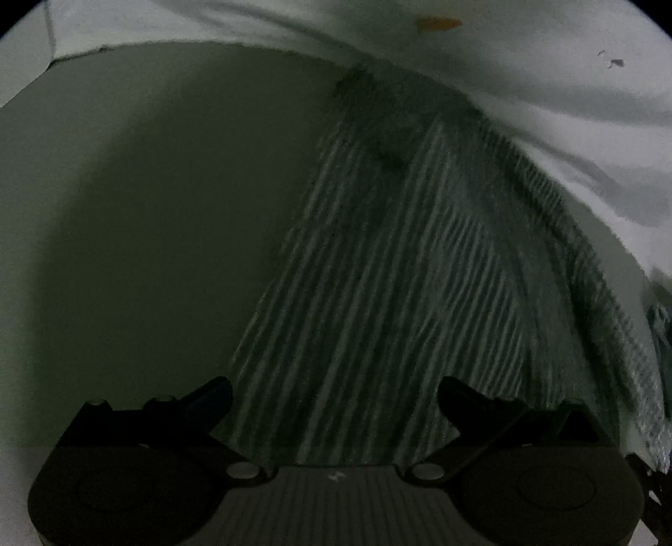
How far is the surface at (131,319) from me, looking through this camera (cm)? 17.8 cm
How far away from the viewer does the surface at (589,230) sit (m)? 0.433 m
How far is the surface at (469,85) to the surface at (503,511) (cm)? 49.0 cm
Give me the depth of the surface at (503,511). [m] 0.043 m
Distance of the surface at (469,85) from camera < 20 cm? no
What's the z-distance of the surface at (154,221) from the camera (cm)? 21.3 cm
